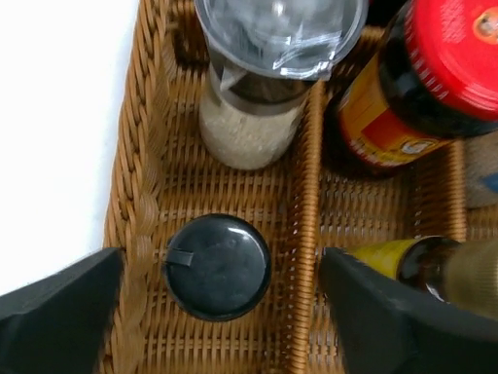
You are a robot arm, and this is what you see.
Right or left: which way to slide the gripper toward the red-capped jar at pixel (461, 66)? right
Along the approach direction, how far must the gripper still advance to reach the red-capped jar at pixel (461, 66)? 4.0 cm
